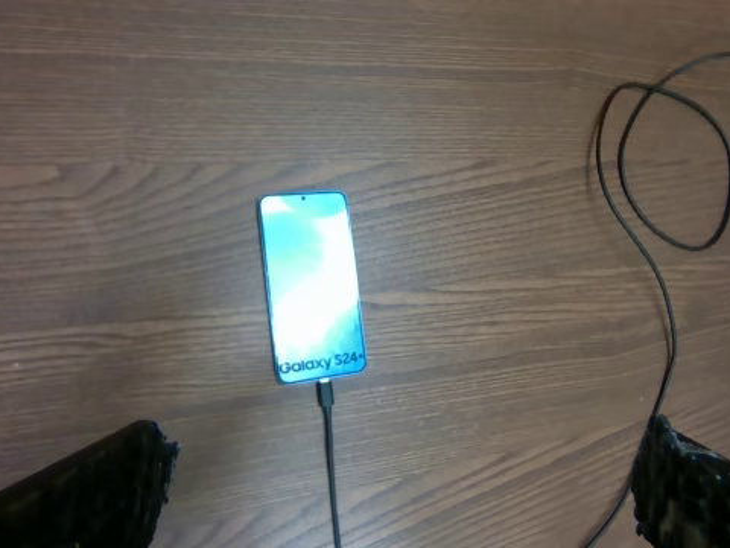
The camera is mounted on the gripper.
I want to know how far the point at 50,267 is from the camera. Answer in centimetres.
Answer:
38.3 cm.
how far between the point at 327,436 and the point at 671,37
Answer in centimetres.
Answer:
60.0 cm.
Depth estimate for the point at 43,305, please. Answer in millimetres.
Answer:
380 mm.
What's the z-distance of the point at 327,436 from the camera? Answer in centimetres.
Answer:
41.6 cm.
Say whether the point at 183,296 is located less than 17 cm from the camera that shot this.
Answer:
No.
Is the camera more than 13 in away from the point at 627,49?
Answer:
Yes.
